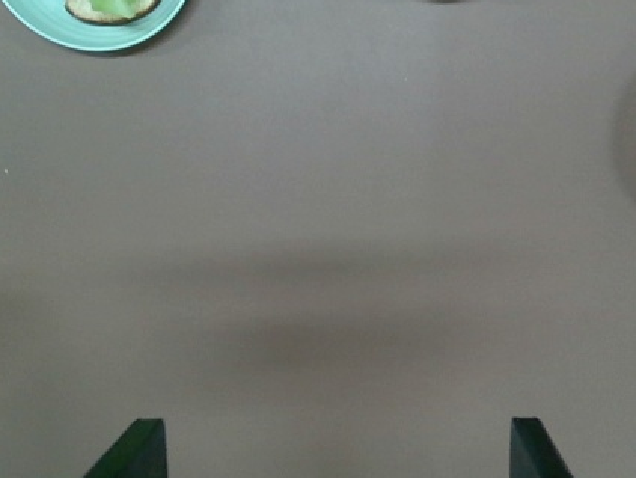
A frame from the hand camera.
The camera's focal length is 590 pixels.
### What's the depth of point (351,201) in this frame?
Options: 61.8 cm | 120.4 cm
61.8 cm

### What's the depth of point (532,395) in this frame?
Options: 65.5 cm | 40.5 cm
65.5 cm

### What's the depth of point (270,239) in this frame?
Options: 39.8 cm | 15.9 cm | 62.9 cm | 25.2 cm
62.9 cm

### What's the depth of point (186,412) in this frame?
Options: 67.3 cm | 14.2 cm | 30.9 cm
67.3 cm

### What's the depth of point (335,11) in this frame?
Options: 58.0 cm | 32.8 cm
58.0 cm

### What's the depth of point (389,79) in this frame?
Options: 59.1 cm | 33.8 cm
59.1 cm

